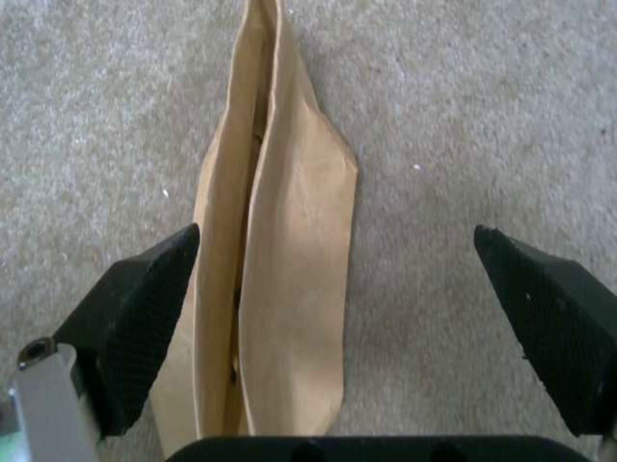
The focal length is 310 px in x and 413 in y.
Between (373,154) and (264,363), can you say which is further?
(373,154)

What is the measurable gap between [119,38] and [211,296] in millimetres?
179

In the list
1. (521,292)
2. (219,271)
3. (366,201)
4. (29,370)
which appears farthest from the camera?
(366,201)

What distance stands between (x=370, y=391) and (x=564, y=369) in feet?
0.328

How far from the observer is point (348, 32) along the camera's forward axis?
0.661 ft

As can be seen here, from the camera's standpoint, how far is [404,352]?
16.7 centimetres

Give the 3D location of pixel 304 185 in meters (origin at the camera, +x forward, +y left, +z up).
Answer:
(0.168, 0.002, 0.018)

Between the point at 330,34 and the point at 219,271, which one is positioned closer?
the point at 219,271

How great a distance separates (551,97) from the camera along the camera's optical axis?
0.590 ft

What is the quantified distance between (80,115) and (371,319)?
22.1cm

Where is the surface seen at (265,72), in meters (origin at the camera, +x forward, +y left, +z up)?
(0.174, 0.024, 0.066)

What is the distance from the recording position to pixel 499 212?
17.3 centimetres

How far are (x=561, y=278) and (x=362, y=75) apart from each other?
0.144 metres

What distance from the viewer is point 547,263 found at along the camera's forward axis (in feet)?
0.290

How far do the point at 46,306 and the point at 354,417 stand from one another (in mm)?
194

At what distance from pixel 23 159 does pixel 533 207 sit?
0.327 meters

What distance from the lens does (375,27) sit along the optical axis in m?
0.200

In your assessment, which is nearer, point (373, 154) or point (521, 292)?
point (521, 292)

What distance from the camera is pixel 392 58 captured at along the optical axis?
195mm

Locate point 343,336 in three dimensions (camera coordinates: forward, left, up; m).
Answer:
(0.171, -0.019, -0.044)

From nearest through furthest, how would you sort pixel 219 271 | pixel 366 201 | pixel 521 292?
pixel 521 292, pixel 219 271, pixel 366 201

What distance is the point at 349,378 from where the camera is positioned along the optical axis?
167mm

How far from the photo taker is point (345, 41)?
201 mm
